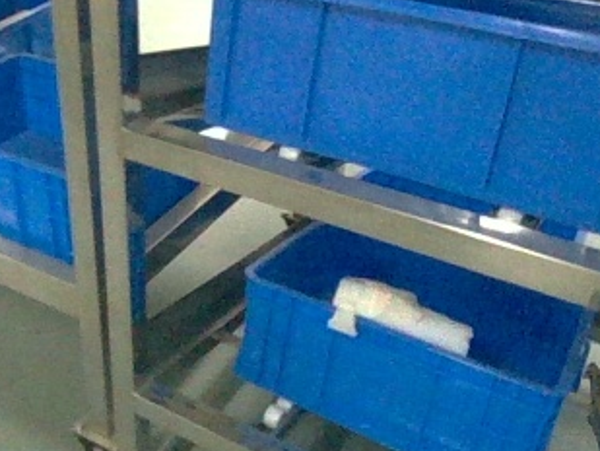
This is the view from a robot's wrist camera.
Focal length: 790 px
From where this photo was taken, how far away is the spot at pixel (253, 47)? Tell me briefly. Looks like 819 mm.
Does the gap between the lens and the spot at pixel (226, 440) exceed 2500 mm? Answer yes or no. no
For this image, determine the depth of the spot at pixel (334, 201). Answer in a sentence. I'd say 768 mm.
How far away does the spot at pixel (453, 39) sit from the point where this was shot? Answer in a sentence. Its depth is about 725 mm.
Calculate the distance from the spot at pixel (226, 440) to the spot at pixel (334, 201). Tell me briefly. Best guess: 418 mm.
